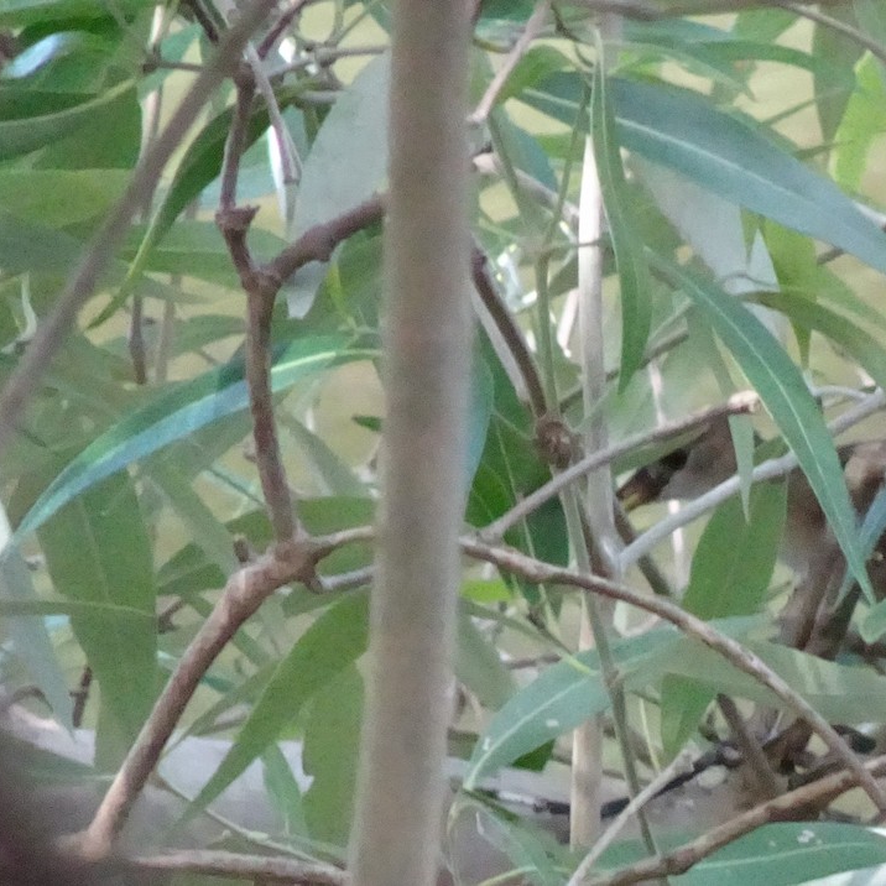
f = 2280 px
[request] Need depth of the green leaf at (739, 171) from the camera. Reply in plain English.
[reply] The green leaf at (739, 171) lies at roughly 597 mm from the camera.
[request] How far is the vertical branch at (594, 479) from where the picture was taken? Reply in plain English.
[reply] The range from the camera to the vertical branch at (594, 479) is 666 mm.
